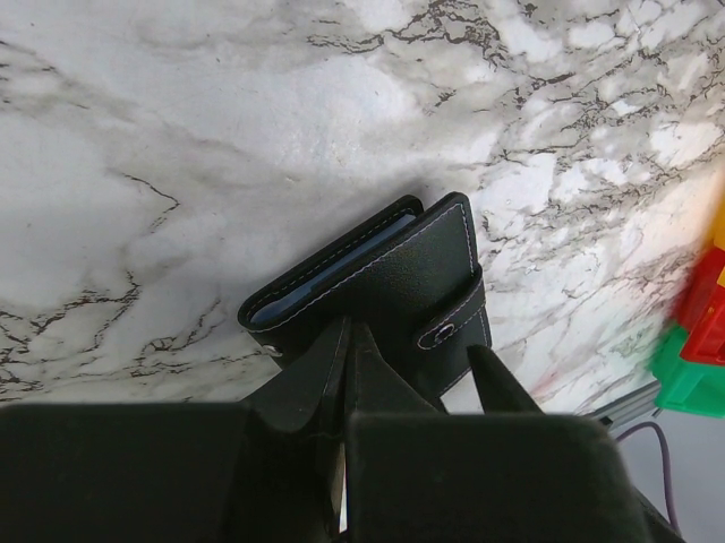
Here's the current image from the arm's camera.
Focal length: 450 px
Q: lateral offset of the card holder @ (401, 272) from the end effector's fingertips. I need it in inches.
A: right 0.7 inches
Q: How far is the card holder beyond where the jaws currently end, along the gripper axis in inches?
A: 0.5 inches
